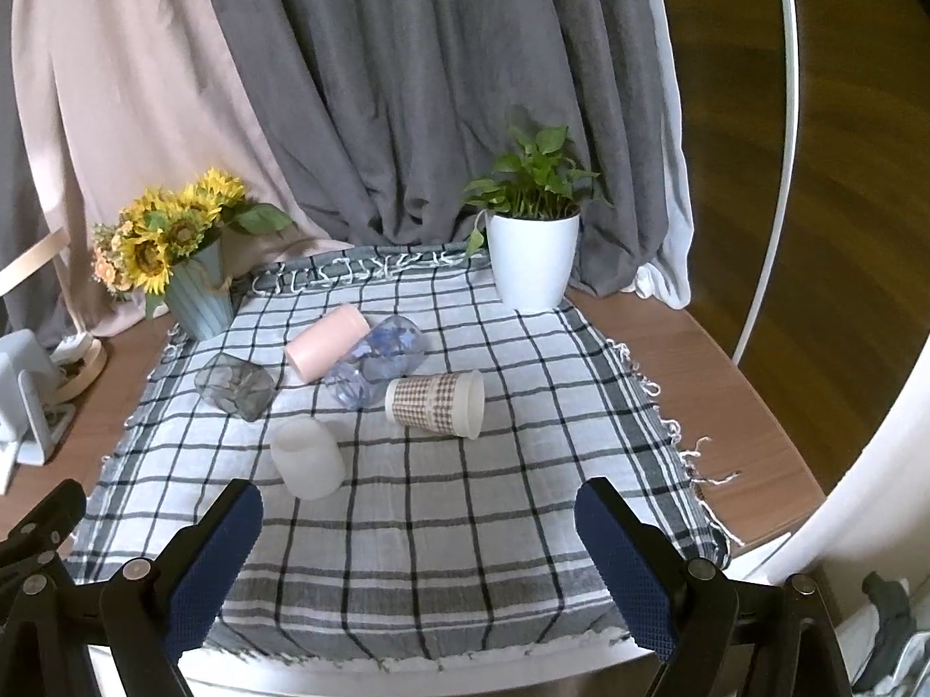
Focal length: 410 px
- Please state which is smaller in reality, the white plant pot at (533,255) or the white cup at (305,452).
- the white cup
- Which way sideways should the white cup at (305,452) move so that it sits halfway across the photo horizontally?
- right
- Which way along the image's horizontal axis does the white cup at (305,452) need to go to meet the checked cloth at (447,546)? Reply with left or right.
- right
- Assess: is the brown houndstooth paper cup at (439,404) narrow enough for a finger spread of 0.044 metres?
- nope
